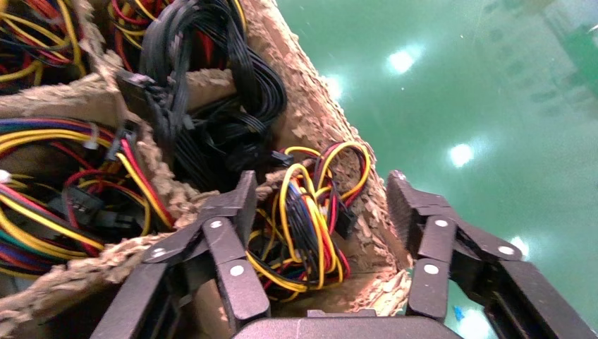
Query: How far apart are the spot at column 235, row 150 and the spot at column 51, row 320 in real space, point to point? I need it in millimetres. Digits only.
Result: 131
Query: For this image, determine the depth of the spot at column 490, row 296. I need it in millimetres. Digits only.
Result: 97
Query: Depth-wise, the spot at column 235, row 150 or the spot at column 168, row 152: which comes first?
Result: spot at column 168, row 152
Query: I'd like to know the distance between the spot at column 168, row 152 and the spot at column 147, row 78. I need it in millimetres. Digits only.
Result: 37
